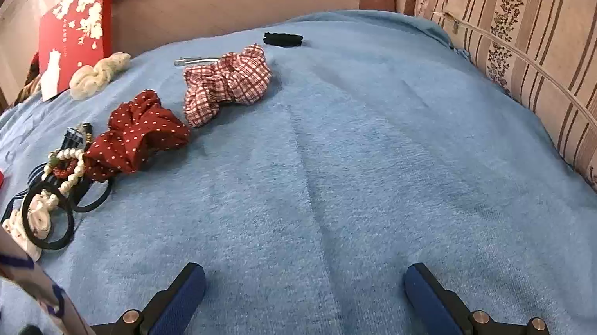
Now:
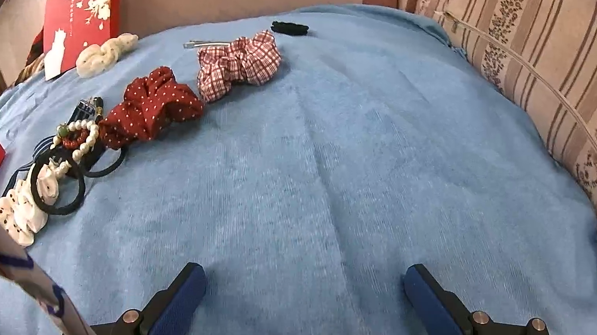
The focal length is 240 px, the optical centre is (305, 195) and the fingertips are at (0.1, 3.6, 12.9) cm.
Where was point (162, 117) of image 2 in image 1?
[143, 149]
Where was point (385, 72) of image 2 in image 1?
[384, 79]
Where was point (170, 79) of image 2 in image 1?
[154, 103]
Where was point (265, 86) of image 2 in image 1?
[255, 105]
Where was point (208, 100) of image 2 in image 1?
[194, 125]
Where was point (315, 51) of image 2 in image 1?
[308, 62]
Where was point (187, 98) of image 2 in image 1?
[169, 126]
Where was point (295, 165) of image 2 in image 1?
[286, 197]
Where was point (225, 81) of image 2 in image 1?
[212, 103]
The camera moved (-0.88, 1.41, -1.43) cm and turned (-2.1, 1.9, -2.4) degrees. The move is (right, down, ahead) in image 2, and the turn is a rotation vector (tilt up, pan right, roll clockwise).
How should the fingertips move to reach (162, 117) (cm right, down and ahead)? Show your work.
Same point in image 1: (143, 149)
Lens distortion: too large to triangulate
Depth by eye ≈ 14.0 cm
Right of the camera ≈ -10.0 cm
Down from the camera ≈ -5.4 cm
Offset = (right, down, depth) - fingertips = (-10.0, -5.4, 14.0) - (0.1, 3.6, 12.9) = (-10.1, -9.0, 1.1) cm
Between the fingers? no
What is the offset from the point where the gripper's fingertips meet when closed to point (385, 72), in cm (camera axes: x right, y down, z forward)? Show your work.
Same point in image 1: (384, 79)
Lens distortion: too large to triangulate
Depth by eye ≈ 22.8 cm
Right of the camera ≈ 8.9 cm
Down from the camera ≈ -13.6 cm
Offset = (right, down, depth) - fingertips = (8.9, -13.6, 22.8) - (0.1, 3.6, 12.9) = (8.8, -17.2, 9.9) cm
Between the fingers? no
